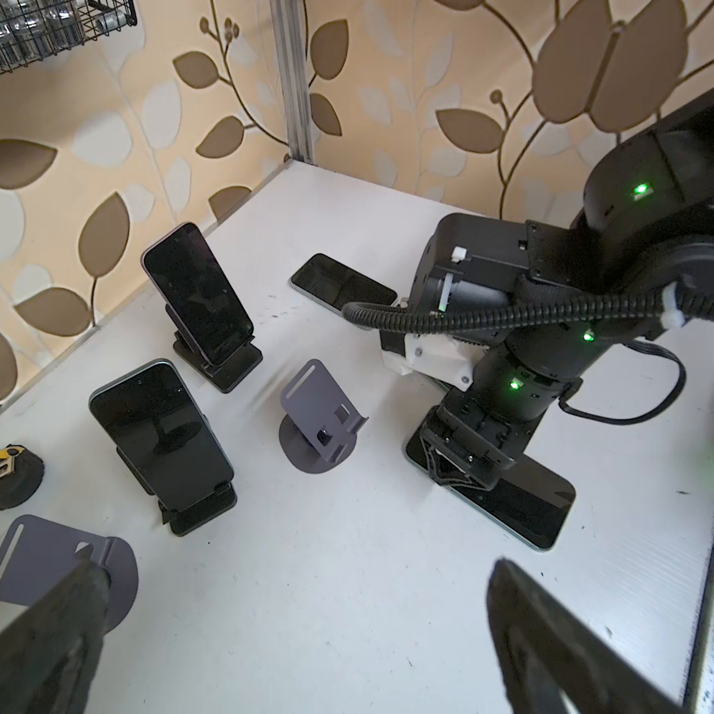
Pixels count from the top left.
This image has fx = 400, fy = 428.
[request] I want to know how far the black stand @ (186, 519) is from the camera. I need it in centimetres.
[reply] About 40.1 centimeters.
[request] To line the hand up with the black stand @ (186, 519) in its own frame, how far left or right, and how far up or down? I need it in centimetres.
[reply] Left 10.9 centimeters, then down 23.0 centimeters.
